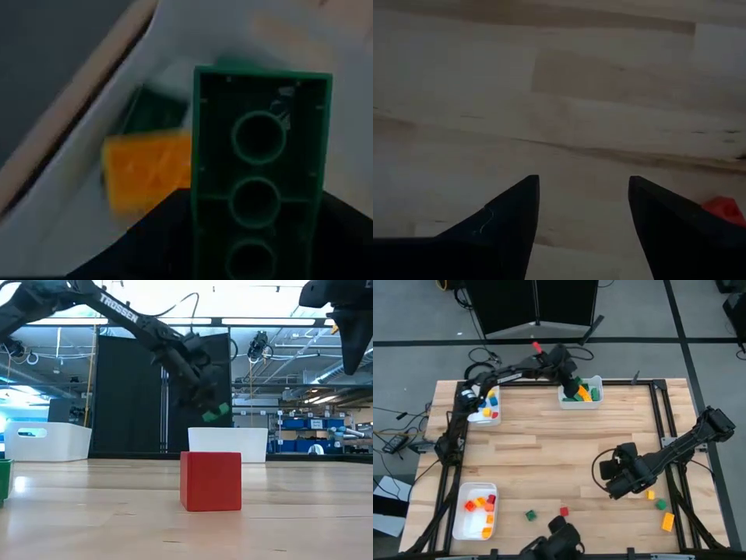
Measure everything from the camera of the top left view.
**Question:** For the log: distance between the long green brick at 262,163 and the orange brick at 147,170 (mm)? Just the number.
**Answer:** 90

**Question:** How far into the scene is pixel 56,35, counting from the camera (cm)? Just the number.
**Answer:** 96.8

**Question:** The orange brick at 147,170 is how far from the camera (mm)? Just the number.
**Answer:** 171

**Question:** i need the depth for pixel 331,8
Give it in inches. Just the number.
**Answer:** 11.3

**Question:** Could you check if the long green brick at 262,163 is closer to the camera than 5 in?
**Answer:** yes

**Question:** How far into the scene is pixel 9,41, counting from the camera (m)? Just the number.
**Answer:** 0.951

